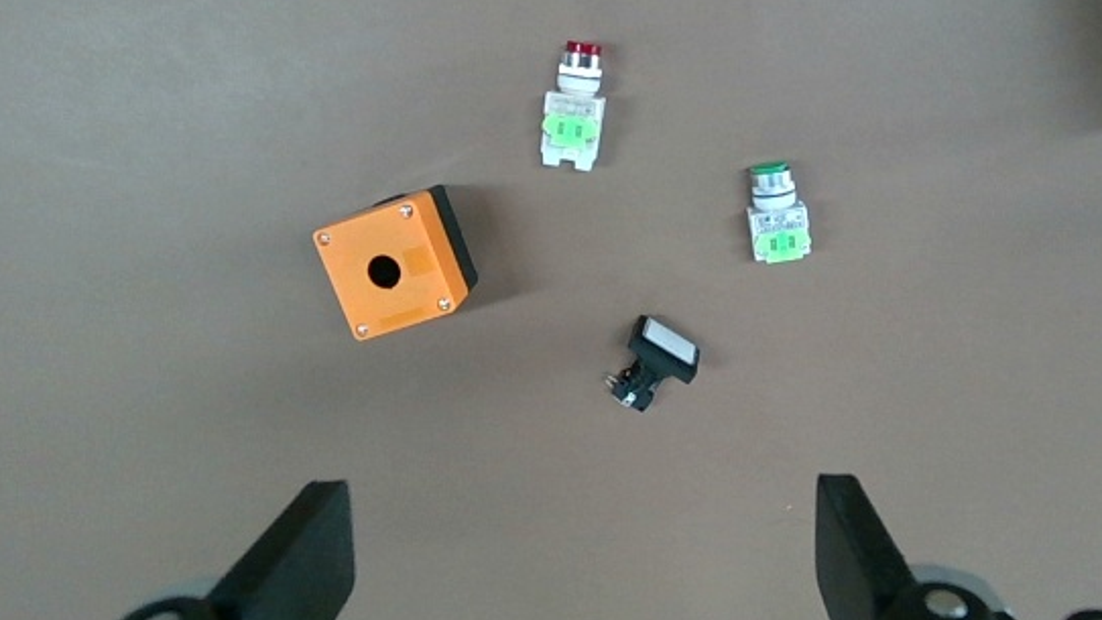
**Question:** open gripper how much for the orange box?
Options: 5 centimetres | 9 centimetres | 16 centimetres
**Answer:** 9 centimetres

